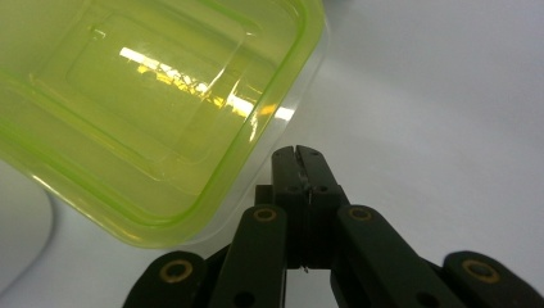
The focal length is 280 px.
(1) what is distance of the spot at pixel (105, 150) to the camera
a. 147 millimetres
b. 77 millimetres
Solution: a.
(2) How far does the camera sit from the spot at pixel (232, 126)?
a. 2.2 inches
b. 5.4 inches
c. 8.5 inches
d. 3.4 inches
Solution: b.
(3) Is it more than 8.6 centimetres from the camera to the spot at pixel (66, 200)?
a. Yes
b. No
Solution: a.
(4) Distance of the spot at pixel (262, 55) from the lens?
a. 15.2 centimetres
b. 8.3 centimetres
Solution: a.
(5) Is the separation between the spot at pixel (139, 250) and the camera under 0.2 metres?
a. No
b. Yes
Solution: b.
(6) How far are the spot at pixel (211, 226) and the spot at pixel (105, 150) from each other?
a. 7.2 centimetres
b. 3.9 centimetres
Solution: a.
